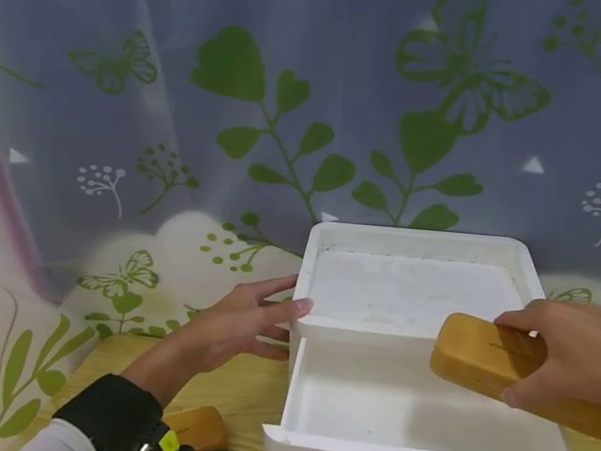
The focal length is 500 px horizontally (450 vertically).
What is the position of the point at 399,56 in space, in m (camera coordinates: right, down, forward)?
(0.102, -0.193, 0.513)

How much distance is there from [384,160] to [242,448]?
430 millimetres

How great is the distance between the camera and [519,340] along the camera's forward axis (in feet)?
1.37

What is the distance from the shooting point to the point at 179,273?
728mm

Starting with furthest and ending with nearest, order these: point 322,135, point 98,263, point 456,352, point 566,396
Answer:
point 98,263, point 322,135, point 456,352, point 566,396

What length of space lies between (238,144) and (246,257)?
0.19 meters

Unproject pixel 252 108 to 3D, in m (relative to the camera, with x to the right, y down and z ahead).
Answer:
(-0.051, -0.141, 0.546)

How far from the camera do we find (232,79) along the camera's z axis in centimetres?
53.2

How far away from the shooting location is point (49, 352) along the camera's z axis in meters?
0.67

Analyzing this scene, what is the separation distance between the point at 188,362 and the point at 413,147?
13.88 inches

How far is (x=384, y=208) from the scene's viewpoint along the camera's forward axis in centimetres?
62.2

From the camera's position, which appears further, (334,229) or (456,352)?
(334,229)

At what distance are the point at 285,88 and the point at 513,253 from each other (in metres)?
0.36

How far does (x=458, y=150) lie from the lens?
56.2 centimetres

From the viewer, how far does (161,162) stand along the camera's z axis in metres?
0.62

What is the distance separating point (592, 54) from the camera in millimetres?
467

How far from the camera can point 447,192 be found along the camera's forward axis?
1.948 ft

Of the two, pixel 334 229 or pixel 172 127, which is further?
pixel 334 229

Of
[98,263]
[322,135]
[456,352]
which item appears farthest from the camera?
[98,263]

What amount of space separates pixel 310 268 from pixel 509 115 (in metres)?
0.28

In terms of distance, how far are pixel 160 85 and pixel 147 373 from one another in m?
0.34

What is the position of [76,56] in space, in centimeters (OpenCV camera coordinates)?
(-23.1, -19.4, 52.9)
